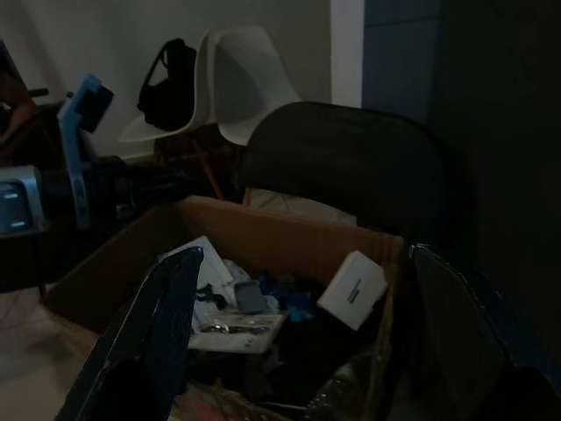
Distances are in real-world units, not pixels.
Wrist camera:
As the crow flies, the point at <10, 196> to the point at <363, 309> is 0.43 m.
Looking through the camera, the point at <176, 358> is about 0.08 m away.
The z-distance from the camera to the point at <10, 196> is 0.28 m.
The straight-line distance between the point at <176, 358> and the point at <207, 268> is 0.58 m.
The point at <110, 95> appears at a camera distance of 0.30 m.
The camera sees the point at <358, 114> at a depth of 0.58 m.
